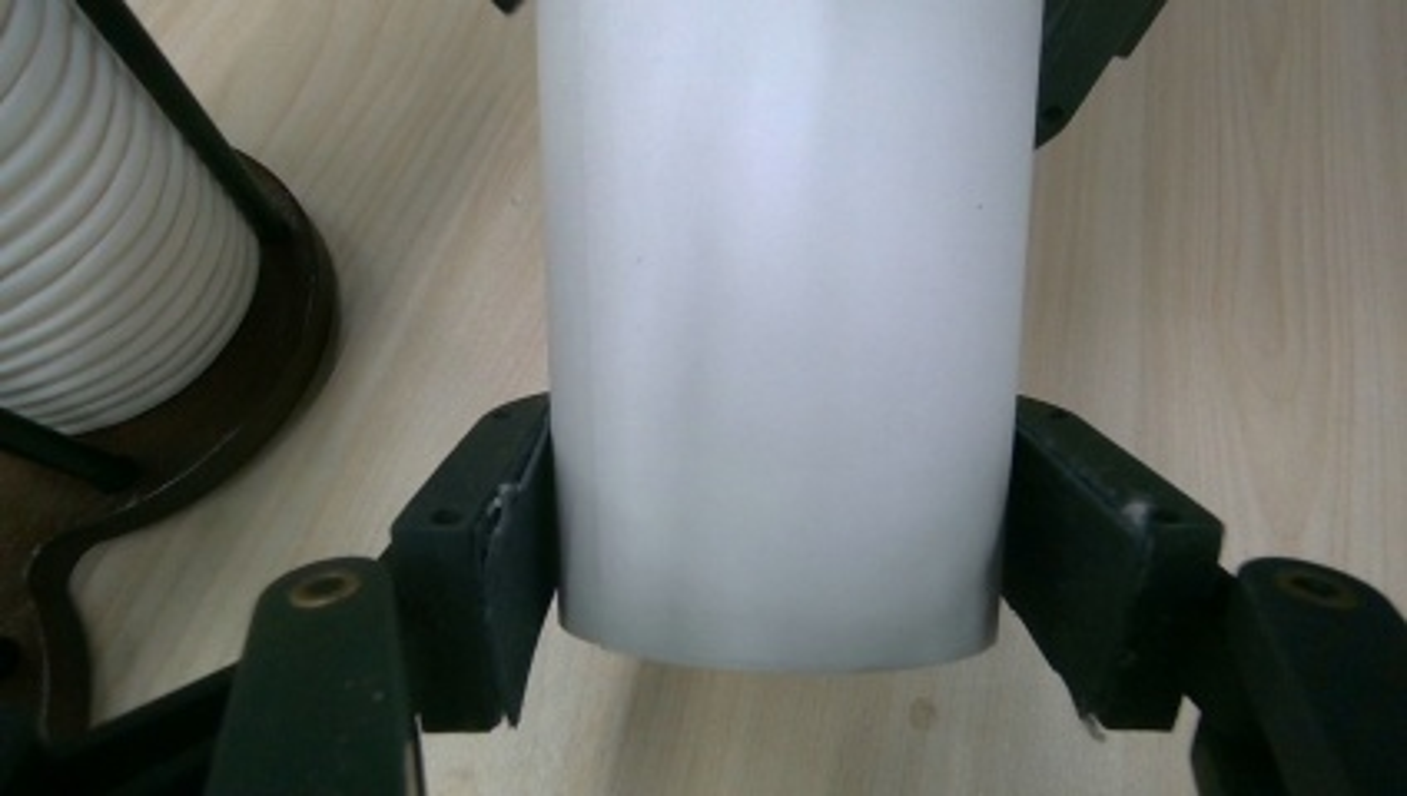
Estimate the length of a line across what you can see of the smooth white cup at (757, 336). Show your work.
Real size: about 4.9 cm
Edges: (552, 336), (1020, 336)
Apparent size = 1020 - 552 = 468 px
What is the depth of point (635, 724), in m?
0.15
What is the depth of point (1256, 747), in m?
0.06
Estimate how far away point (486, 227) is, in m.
0.19
